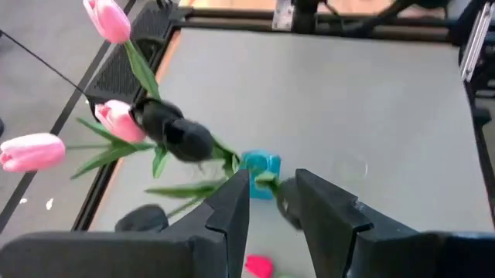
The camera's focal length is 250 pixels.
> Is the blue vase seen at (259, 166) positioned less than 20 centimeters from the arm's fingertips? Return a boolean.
False
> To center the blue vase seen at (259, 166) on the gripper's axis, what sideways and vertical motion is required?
Right: 0.4 centimeters / down: 10.9 centimeters
